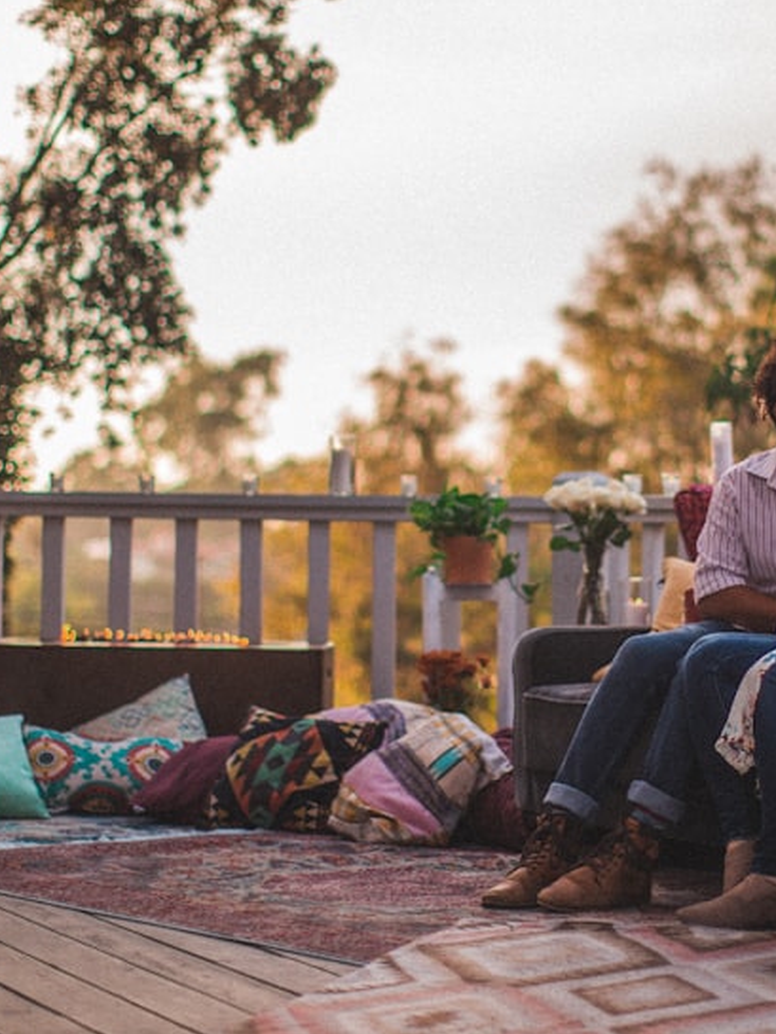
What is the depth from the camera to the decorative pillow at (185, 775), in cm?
449.2
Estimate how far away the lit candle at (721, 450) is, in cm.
460.7
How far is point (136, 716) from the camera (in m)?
4.840
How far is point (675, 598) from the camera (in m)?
4.238
